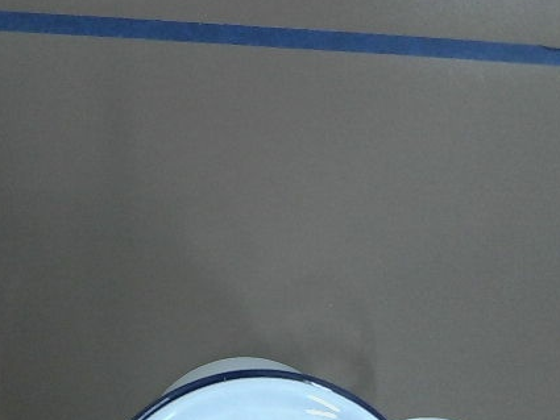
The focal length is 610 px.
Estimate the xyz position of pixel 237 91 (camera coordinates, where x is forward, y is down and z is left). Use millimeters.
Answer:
(294, -57, 20)

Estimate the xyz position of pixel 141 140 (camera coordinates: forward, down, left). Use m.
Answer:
(0.286, -0.033, 0.065)

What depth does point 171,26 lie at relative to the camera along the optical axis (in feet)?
0.966

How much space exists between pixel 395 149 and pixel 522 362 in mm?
116

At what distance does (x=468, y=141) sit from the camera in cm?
30.2

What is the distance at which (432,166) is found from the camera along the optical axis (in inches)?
11.76

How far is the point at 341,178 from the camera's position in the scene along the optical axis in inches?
11.56

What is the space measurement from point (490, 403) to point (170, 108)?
0.669 feet

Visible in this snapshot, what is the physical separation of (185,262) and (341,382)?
0.091 meters

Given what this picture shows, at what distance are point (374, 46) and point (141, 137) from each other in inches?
4.74

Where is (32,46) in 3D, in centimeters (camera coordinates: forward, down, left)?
(28.7, -7.8, 11.7)

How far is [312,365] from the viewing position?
0.281 meters

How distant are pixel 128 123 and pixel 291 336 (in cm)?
12.6

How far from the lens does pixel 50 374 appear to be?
26.8 centimetres

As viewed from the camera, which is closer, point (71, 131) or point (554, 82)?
point (71, 131)

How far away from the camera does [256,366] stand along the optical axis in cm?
26.9

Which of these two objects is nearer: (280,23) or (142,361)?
(142,361)

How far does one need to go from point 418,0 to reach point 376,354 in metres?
0.173

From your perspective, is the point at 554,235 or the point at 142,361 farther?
the point at 554,235

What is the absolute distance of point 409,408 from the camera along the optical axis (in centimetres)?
28.4

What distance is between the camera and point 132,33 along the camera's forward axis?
0.959ft
